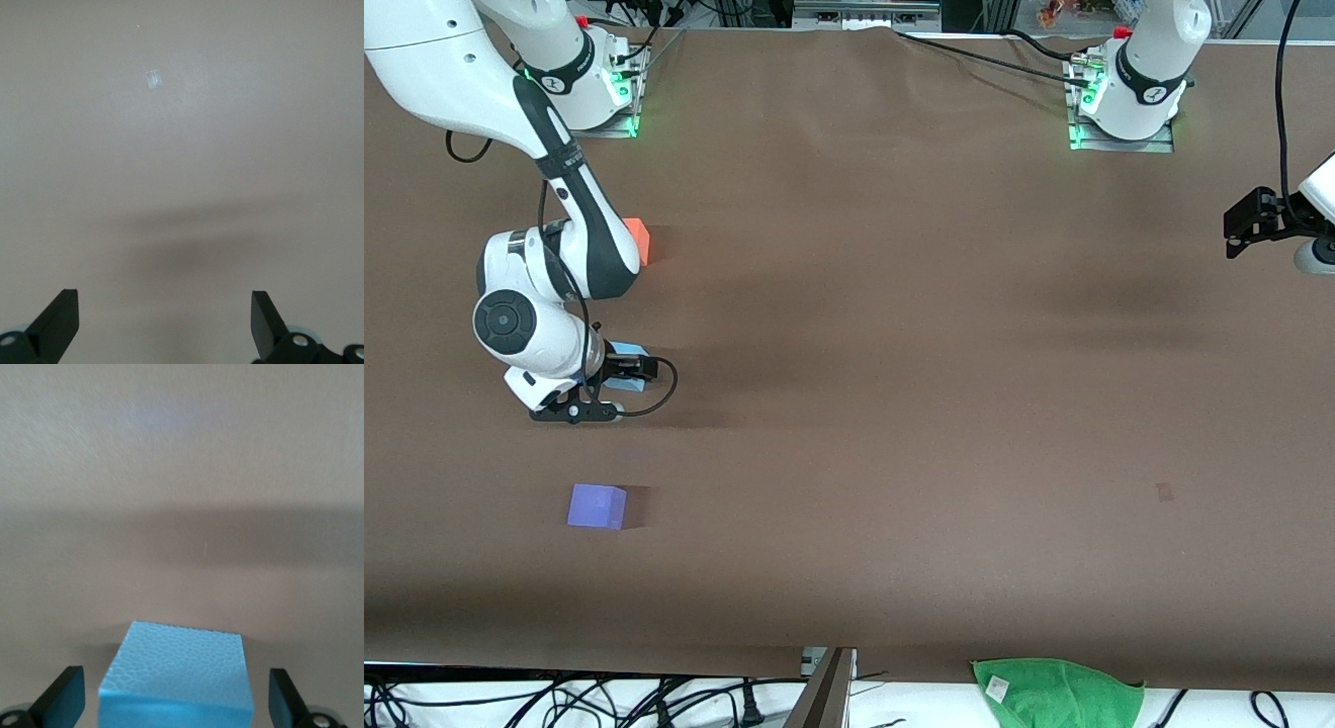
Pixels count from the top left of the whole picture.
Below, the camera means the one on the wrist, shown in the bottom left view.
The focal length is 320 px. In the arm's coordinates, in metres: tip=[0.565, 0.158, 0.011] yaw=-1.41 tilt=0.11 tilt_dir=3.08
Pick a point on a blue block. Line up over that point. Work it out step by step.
Blue block: pixel (173, 686)
Spot straight below the gripper: (179, 675)
Error right in the image ≈ 0.001 m
Error up in the image ≈ 0.016 m (measured in the arm's xy plane; from this camera angle, the point appears below the landing spot)
Image right, in the arm's axes = (cos(yaw), sin(yaw)) = (cos(-1.41), sin(-1.41)) = (0.160, -0.987)
Image up, in the arm's axes = (-sin(yaw), cos(yaw)) = (0.987, 0.160)
Move = error right · image right + error up · image up = 0.001 · (0.160, -0.987) + 0.016 · (0.987, 0.160) = (0.016, 0.002) m
Target = tip + move = (0.565, 0.158) + (0.016, 0.002) = (0.581, 0.160) m
Distance to move = √(0.016² + 0.002²) = 0.016 m
Lined up to begin with (within 0.02 m)? 0.016 < 0.02, so yes
